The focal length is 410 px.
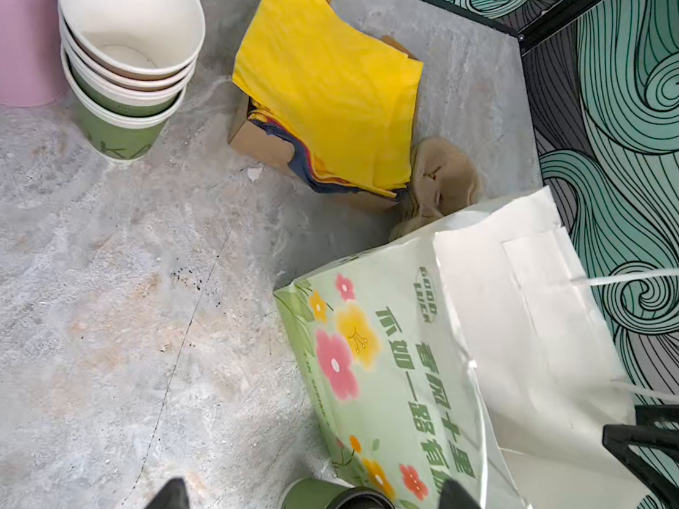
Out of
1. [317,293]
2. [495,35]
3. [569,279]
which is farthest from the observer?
[495,35]

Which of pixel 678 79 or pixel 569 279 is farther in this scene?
pixel 678 79

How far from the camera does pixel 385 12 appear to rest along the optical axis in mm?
643

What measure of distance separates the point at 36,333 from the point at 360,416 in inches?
11.37

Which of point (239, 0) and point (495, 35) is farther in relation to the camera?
point (495, 35)

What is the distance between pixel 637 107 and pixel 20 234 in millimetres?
895

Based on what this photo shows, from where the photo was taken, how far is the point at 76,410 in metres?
0.340

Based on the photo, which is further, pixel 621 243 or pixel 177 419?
pixel 621 243

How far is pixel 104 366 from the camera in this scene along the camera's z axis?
358mm

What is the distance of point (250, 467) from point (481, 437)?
0.258m

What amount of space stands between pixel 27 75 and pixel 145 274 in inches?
7.24

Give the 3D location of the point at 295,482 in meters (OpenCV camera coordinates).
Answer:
(-0.048, 0.226, 0.430)

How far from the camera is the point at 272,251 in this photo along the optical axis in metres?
0.466

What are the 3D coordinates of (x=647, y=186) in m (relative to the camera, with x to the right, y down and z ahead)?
(0.510, -0.106, 0.723)

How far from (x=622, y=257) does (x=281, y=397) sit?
0.653 m

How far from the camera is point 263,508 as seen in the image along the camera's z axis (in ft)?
1.337

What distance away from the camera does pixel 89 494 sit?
334 mm

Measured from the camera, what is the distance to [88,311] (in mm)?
359

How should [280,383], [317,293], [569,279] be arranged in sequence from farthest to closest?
[280,383]
[317,293]
[569,279]

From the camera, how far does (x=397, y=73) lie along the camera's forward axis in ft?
1.826

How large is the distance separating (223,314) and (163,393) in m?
0.090

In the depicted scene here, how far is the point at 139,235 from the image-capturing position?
1.296 feet

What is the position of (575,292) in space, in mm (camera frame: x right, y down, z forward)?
(175, 27, 321)
